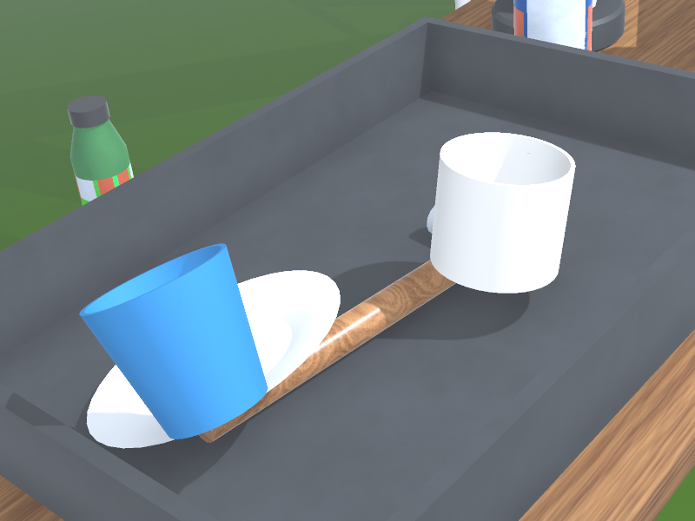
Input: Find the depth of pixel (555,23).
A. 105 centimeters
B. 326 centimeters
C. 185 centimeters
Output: A
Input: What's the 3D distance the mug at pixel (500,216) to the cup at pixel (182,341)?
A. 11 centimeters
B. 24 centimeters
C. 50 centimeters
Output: B
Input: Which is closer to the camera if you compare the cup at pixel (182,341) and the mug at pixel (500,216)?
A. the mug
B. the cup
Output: B
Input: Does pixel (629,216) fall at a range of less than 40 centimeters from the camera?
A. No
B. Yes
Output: A
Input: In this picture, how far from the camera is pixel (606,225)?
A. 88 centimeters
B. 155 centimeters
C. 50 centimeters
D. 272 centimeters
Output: A
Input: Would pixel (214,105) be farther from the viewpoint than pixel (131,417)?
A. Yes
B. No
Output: A
